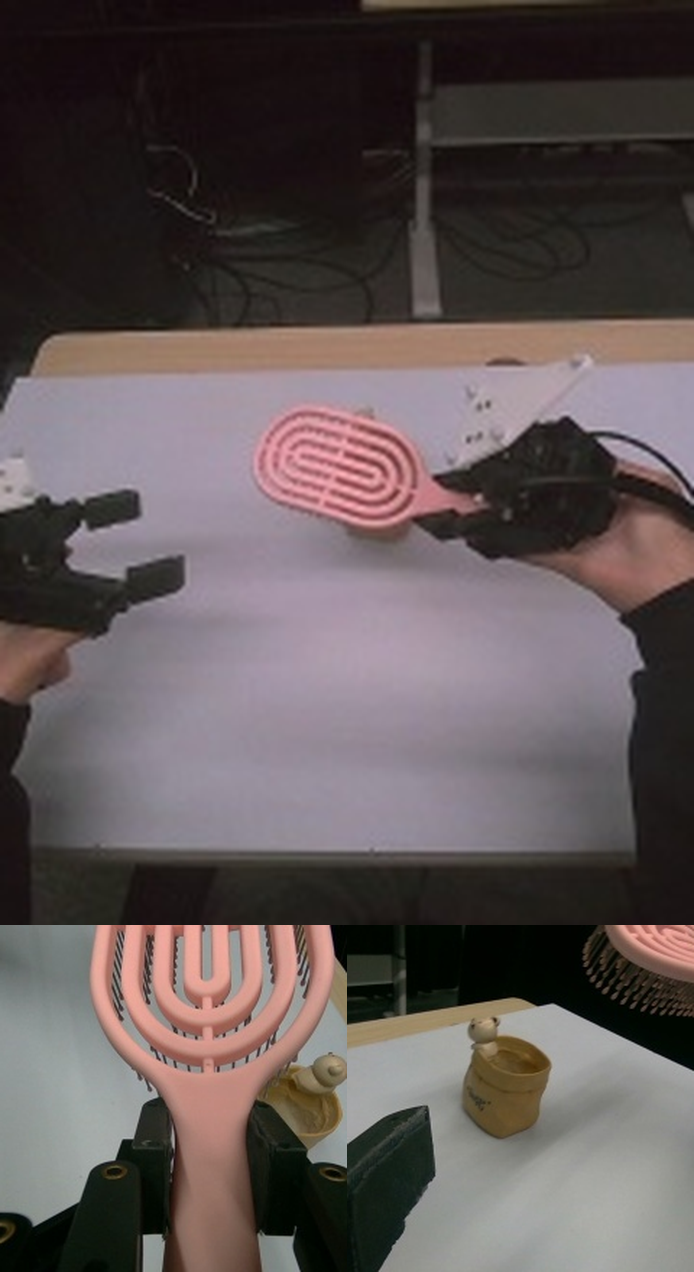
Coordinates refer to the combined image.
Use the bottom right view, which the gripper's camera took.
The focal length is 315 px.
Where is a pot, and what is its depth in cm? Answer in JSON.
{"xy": [505, 1093], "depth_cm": 28.4}
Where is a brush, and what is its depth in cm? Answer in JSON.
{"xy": [671, 968], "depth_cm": 13.9}
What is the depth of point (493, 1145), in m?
0.306
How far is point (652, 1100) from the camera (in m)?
0.459
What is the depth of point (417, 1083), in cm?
35.2
